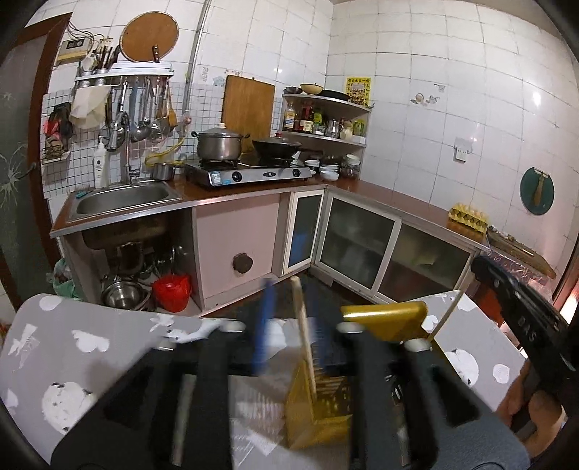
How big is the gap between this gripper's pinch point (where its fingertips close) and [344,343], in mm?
59

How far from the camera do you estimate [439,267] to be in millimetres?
1066

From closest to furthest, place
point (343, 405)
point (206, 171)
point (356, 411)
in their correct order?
point (356, 411), point (343, 405), point (206, 171)

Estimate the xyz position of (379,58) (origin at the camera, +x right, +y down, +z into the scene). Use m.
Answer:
(0.785, -1.517, 1.410)

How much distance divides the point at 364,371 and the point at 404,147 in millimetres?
1861

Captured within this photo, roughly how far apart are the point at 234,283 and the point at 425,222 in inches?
44.97

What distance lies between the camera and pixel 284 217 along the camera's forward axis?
4.371 feet

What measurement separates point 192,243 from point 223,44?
132.4 centimetres

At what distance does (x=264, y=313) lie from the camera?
0.091 meters

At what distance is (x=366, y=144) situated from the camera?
1.757 metres

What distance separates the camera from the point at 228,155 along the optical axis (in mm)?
1060

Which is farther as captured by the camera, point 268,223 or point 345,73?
point 345,73

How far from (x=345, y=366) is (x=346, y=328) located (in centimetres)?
1.7

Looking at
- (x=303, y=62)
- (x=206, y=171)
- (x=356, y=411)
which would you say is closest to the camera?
(x=356, y=411)

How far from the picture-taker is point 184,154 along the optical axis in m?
1.248

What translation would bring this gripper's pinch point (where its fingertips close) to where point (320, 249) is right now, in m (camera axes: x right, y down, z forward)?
(0.228, 0.104, 1.496)

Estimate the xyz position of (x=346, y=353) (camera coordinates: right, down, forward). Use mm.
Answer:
(21, 46, 72)

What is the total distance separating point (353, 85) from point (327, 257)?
155.4 centimetres

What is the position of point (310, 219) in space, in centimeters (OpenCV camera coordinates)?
(13.8, -7.1, 149.4)

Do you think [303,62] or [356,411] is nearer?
[356,411]

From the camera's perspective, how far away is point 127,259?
39.98 inches

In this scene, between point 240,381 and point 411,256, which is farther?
point 411,256

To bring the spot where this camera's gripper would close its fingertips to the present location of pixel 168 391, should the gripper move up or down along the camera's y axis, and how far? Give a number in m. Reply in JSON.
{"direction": "down", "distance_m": 0.016}

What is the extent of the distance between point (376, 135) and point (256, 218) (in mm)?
1259

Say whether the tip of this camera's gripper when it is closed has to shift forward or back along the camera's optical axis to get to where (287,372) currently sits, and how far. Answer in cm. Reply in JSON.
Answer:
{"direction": "forward", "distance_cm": 13.1}

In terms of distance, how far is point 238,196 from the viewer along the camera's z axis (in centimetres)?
99.5

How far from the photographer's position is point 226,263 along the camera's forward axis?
1.169 metres
